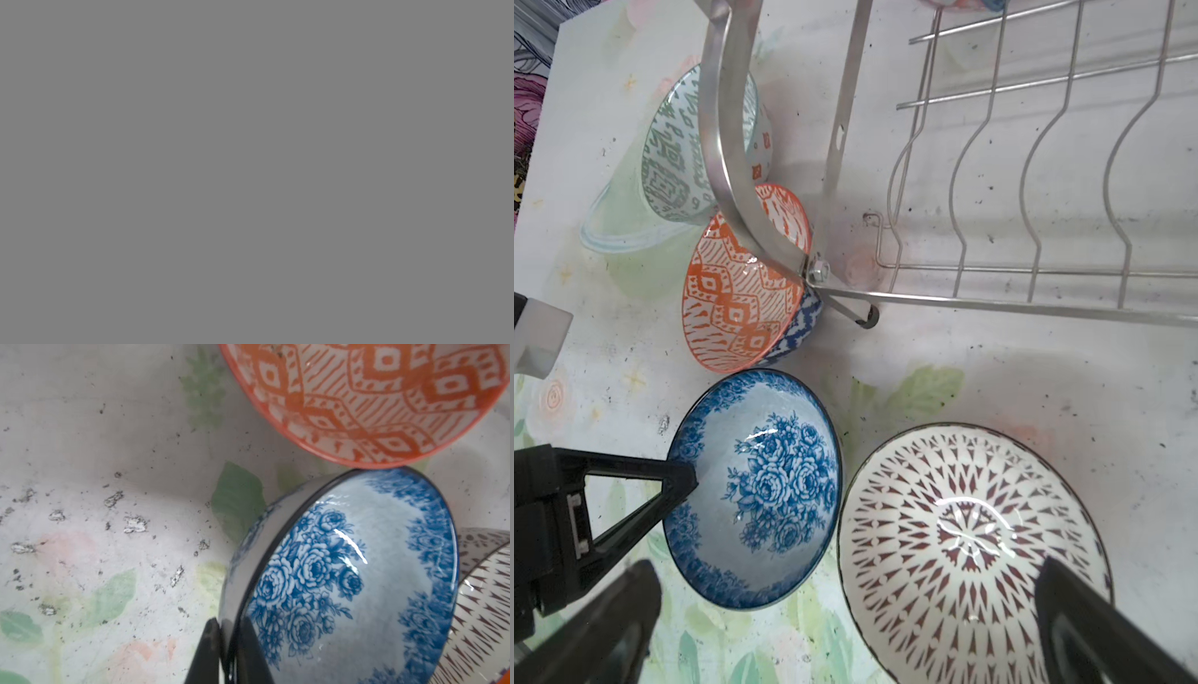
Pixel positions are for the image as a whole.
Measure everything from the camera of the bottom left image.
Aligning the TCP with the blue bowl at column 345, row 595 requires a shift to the right.
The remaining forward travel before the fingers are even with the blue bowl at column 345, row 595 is 4.4 cm.
